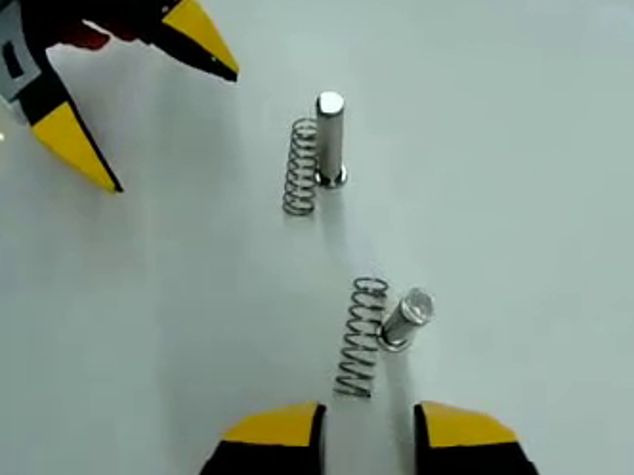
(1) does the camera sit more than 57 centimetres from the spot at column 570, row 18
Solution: Nope
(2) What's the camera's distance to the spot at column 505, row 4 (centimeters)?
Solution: About 27.0 centimetres
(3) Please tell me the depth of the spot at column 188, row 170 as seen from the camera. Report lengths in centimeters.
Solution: About 21.2 centimetres
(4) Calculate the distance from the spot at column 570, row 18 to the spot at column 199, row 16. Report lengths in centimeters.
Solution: About 31.0 centimetres
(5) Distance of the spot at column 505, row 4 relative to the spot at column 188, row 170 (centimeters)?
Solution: About 28.1 centimetres
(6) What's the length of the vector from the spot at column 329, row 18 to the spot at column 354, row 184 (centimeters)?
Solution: About 14.2 centimetres
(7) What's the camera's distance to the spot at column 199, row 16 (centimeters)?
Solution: About 16.3 centimetres
